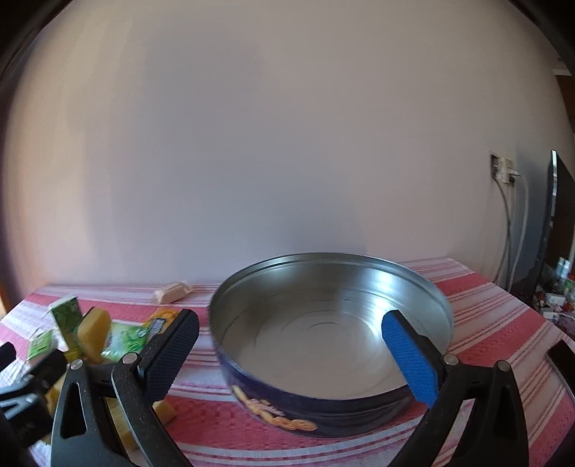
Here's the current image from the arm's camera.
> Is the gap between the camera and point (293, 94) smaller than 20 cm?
no
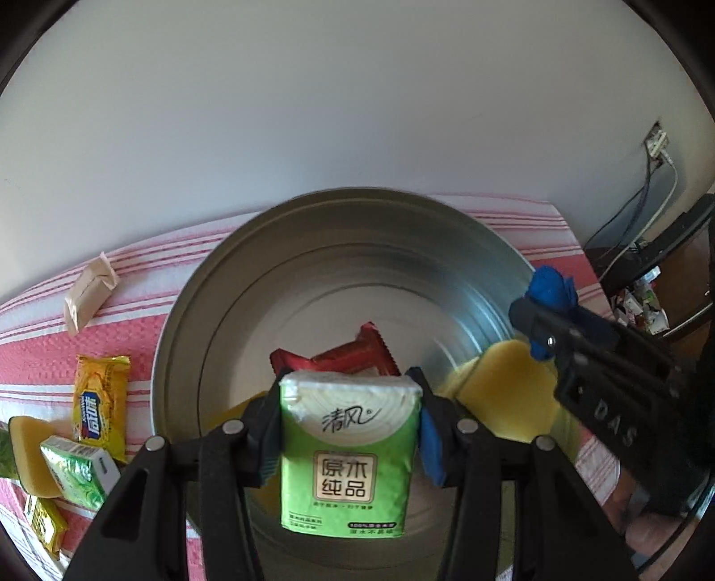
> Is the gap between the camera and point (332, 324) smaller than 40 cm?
yes
